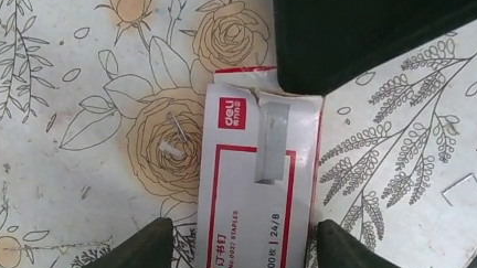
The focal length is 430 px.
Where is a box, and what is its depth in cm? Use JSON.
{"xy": [258, 141], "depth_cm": 13.2}
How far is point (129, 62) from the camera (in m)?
0.153
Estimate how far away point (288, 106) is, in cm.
13.1
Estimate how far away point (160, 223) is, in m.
0.141
